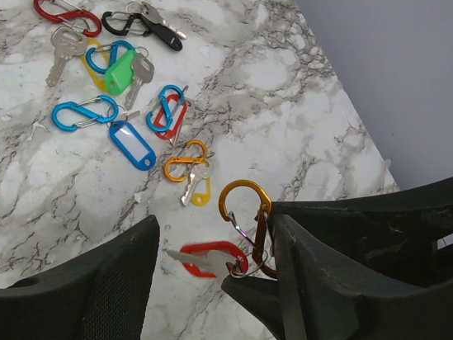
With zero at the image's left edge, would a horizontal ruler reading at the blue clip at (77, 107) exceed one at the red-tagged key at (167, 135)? no
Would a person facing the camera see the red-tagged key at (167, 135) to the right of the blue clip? no
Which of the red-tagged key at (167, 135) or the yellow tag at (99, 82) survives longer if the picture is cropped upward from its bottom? the yellow tag
